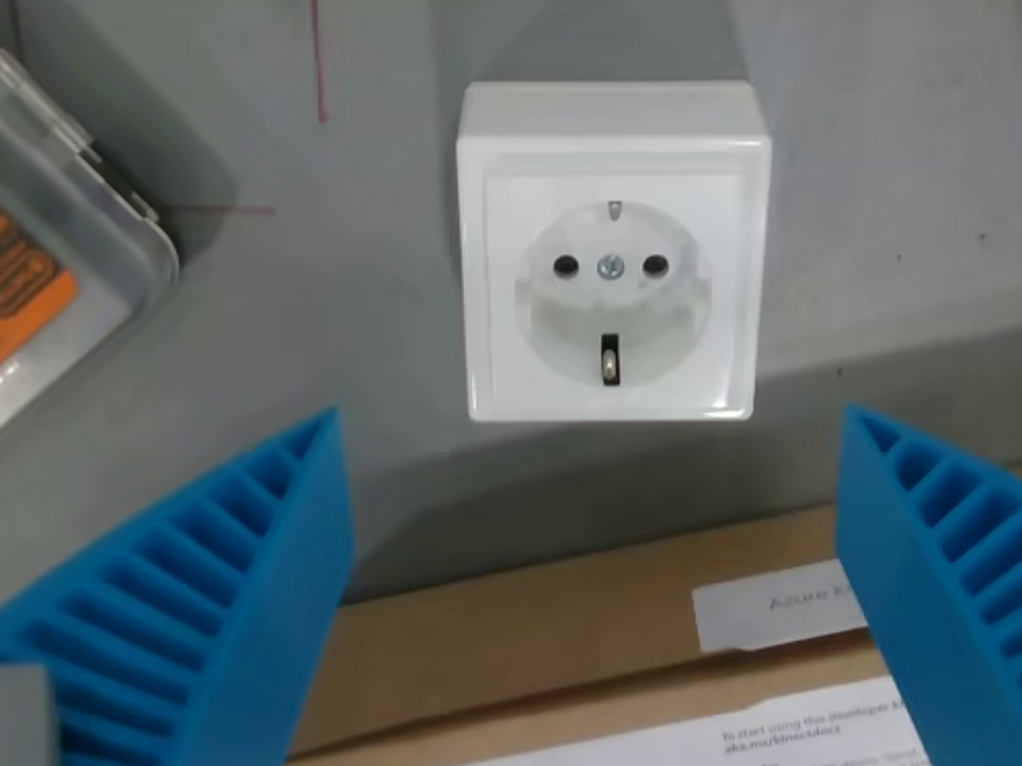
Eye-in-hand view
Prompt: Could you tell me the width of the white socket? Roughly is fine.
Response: About 0.06 m

